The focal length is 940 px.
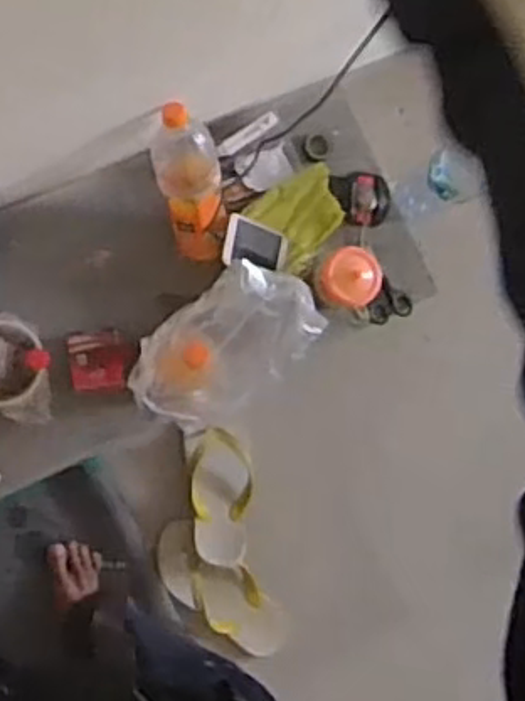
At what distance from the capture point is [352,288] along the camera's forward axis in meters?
1.274

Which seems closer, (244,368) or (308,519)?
(244,368)

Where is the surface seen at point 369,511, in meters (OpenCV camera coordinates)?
(0.146, 0.222, 1.344)

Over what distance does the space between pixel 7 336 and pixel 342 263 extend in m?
0.456

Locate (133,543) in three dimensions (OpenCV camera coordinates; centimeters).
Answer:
(-18.3, 27.1, 133.9)

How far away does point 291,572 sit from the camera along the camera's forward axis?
1.385 meters

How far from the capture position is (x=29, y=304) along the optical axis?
1.276 meters

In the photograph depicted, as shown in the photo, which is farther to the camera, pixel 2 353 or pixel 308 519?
pixel 308 519

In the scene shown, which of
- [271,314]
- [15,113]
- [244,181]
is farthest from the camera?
[244,181]

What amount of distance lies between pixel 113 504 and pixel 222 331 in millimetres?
377

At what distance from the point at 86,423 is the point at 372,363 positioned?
408mm

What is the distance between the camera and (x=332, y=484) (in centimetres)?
137.1

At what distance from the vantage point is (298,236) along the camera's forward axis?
4.504ft

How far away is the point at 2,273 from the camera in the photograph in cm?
124.9

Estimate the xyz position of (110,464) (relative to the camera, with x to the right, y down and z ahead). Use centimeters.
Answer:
(-21.9, 16.2, 134.7)

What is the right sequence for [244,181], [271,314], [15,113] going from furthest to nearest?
[244,181]
[15,113]
[271,314]

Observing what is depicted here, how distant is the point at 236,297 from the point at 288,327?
7.2 centimetres

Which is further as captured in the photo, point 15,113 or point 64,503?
point 64,503

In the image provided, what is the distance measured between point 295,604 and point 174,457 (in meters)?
0.270

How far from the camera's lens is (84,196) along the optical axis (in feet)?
4.161

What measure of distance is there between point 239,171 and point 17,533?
0.616 metres

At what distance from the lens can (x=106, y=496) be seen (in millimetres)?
1347

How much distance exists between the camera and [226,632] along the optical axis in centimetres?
136.3
